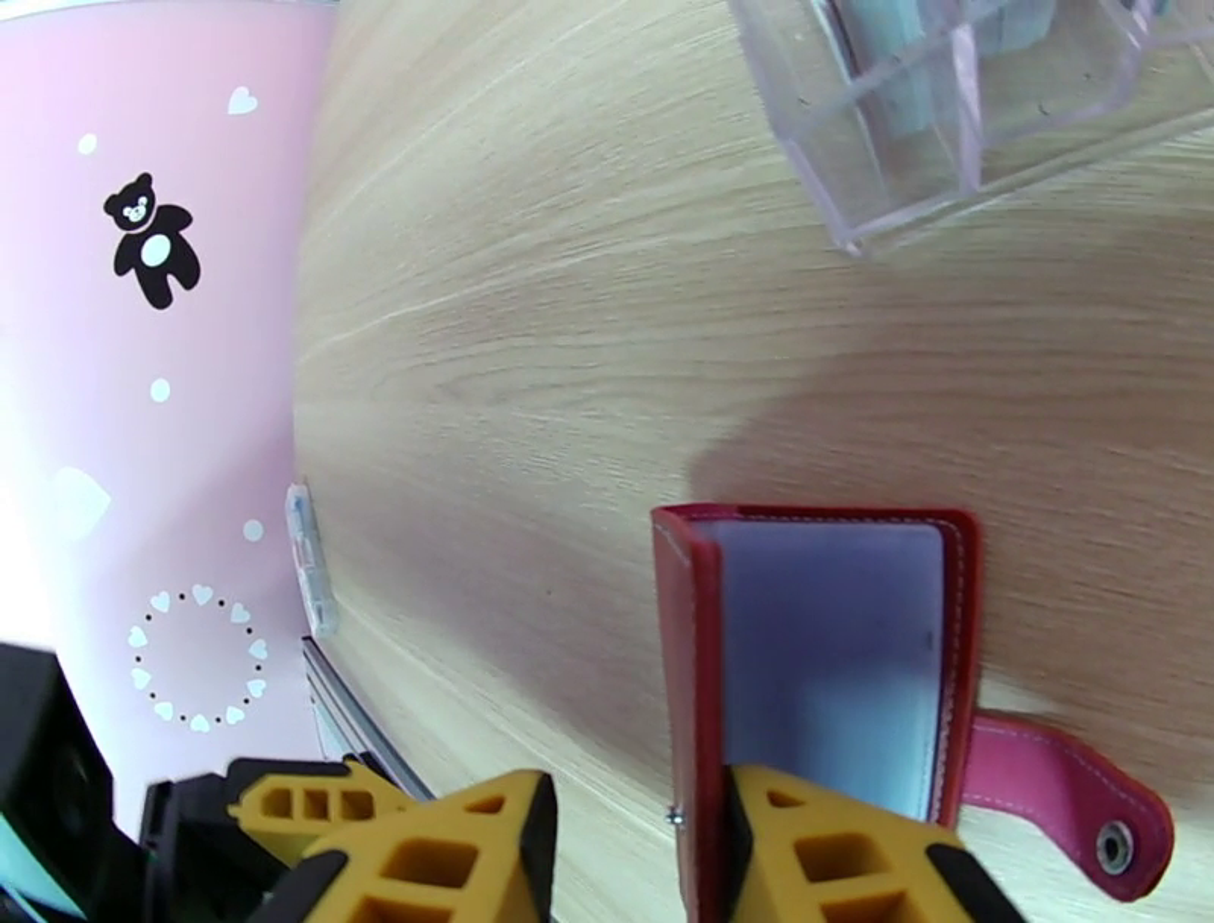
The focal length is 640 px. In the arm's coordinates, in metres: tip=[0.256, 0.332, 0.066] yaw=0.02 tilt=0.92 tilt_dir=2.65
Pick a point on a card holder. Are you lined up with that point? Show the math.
Card holder: at (820, 668)
Spot straight below the gripper: (823, 699)
Error right in the image ≈ -0.002 m
Error up in the image ≈ 0.006 m
Image right, in the arm's axes = (cos(yaw), sin(yaw)) = (cos(0.02), sin(0.02)) = (1.000, 0.020)
Image up, in the arm's axes = (-sin(yaw), cos(yaw)) = (-0.020, 1.000)
Move = error right * image right + error up * image up = -0.002 * (1.000, 0.020) + 0.006 * (-0.020, 1.000) = (-0.002, 0.006) m
Target = tip + move = (0.256, 0.332) + (-0.002, 0.006) = (0.254, 0.338) m
Distance to move = sqrt((-0.002)^2 + 0.006^2) = 0.006 m
Lined up (within 0.02 m)? 0.006 < 0.02, so yes
